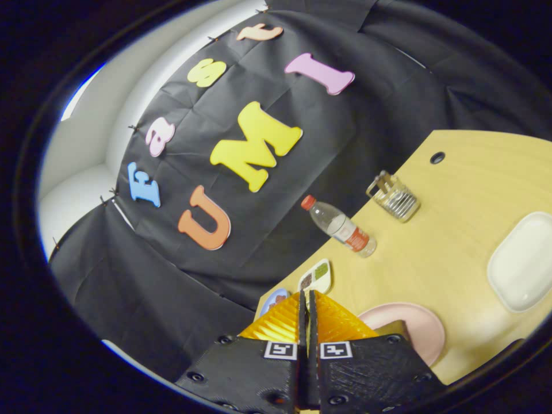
The spot at (423, 282) appears at a camera distance of 22.7 cm.
Of the spot at (273, 85) and the spot at (404, 181), the one farther from the camera is the spot at (273, 85).
The distance between the lens and the table at (459, 172) is 27.2 cm.
As for the spot at (267, 140) and the spot at (459, 178), the farther away is the spot at (267, 140).
The camera is separated from the spot at (245, 194) by 86.2 cm.
